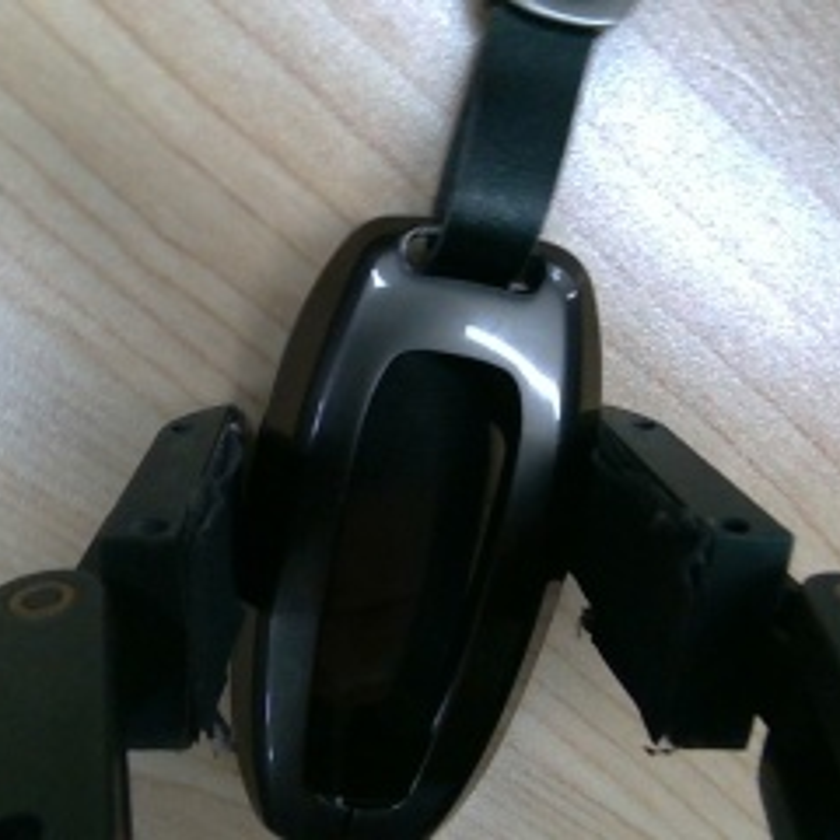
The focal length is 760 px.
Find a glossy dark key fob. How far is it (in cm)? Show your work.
Position in the image: (397, 568)
Edges: (247, 506), (563, 570)
Size in the image = √((563 − 247)² + (570 − 506)²) = 322 px
Physical size ≈ 3.6 cm
Distance = focal length × physical size ÷ size in the image = 760 × 3.6 ÷ 322 = 8.5 cm
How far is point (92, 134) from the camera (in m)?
0.098
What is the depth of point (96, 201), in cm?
10.0
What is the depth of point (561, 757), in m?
0.119
